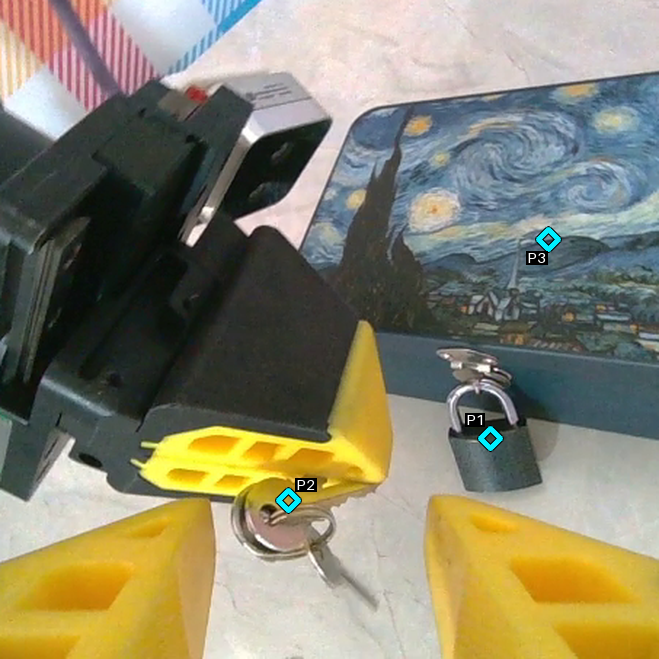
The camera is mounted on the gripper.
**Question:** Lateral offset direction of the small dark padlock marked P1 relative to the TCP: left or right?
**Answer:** right

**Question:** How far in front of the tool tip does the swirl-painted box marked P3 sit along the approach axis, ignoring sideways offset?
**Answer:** 13.1cm

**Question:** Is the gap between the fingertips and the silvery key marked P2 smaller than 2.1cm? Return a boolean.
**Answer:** false

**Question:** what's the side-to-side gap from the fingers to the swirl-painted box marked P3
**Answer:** right: 8.5cm

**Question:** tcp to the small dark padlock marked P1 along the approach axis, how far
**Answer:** 11.4cm

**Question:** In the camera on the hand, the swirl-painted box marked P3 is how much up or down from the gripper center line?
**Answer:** up: 0.4cm

